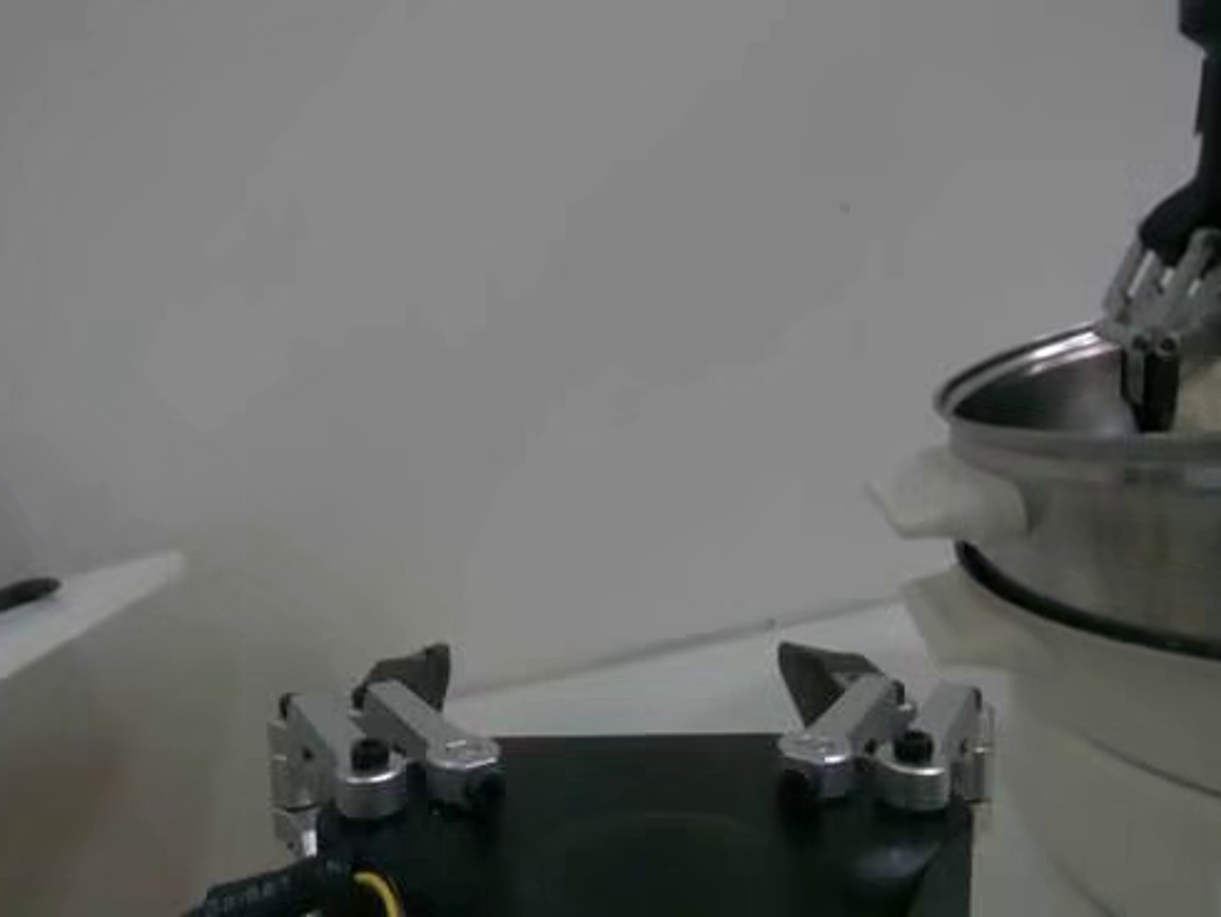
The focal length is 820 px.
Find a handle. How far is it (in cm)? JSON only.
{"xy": [950, 502], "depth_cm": 31.4}
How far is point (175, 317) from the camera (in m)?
0.688
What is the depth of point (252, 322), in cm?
68.5
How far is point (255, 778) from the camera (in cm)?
78.6
